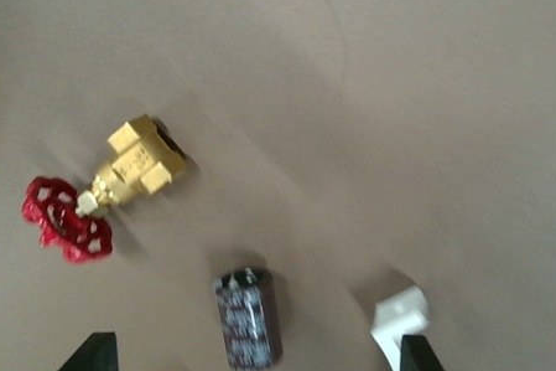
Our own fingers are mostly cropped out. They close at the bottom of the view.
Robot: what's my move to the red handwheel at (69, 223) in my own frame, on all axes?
3.8 inches to the left, 1.3 inches up and 2.9 inches forward
